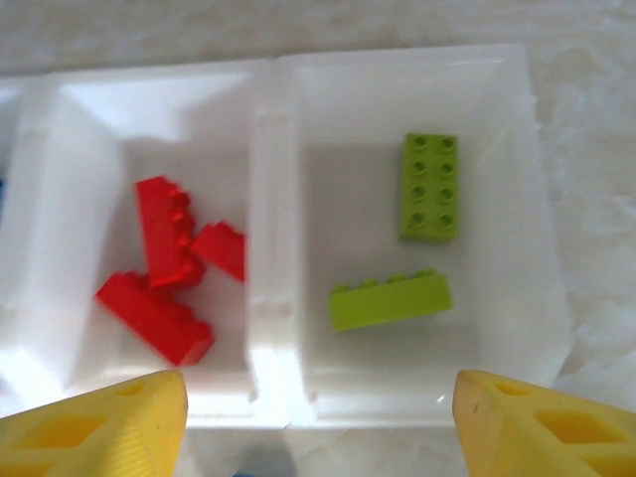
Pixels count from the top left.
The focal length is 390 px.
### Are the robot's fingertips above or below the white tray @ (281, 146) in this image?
below

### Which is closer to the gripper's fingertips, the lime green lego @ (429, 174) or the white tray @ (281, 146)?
the white tray

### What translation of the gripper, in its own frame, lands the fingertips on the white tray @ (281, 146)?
left: 17 mm, up: 34 mm, forward: 115 mm

